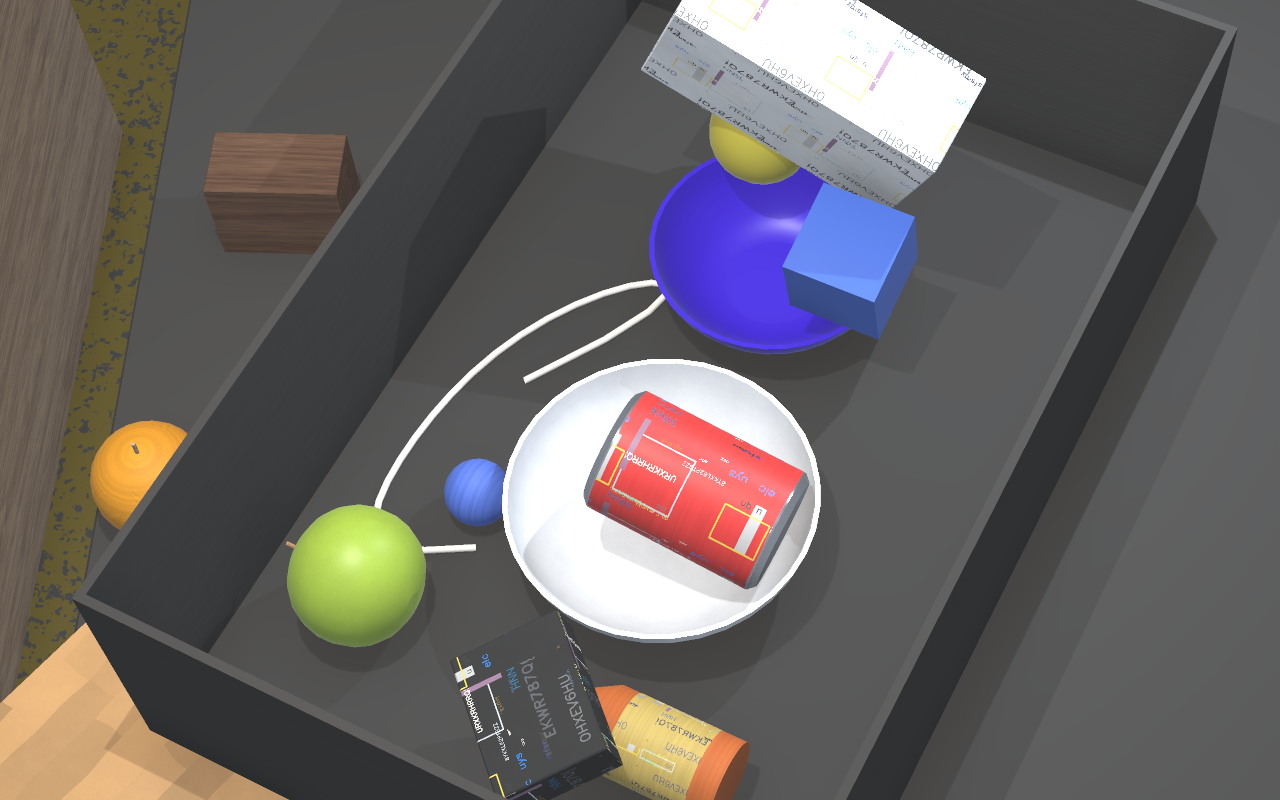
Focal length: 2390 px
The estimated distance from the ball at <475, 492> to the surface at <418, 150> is 0.20 metres.
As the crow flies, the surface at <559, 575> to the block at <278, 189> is 0.31 metres.
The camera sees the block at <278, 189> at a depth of 1.48 metres.
